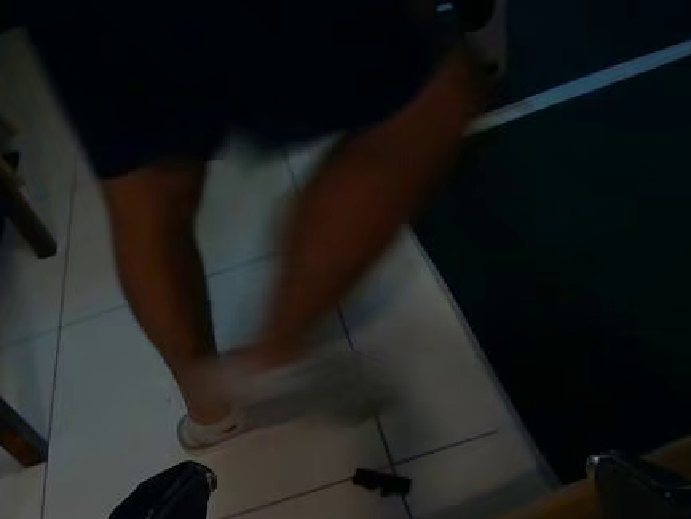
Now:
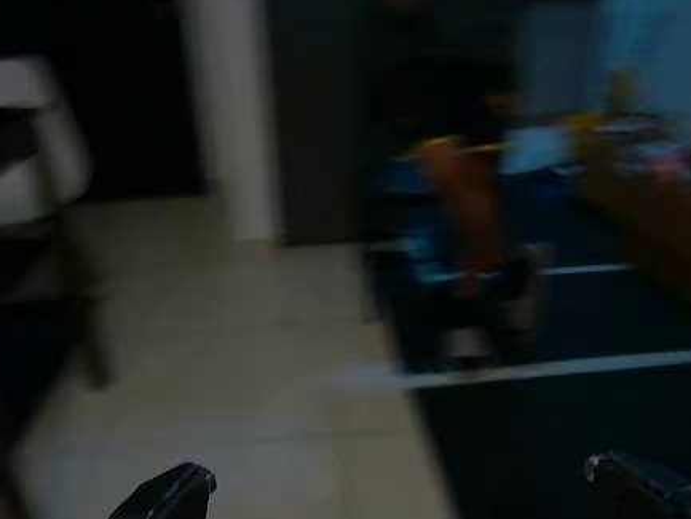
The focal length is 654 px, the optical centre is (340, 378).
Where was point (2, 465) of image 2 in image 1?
out of view
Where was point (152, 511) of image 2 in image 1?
on the gripper
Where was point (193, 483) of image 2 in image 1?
on the gripper
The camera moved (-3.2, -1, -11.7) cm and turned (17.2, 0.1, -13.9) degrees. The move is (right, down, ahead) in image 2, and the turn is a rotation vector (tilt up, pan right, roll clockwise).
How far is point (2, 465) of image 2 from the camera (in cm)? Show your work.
In image 1: out of view, so can't triangulate
Depth ≈ 98.8 cm
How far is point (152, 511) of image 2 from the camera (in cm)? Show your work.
In image 1: it moves with the camera, so can't triangulate
Depth ≈ 8.9 cm
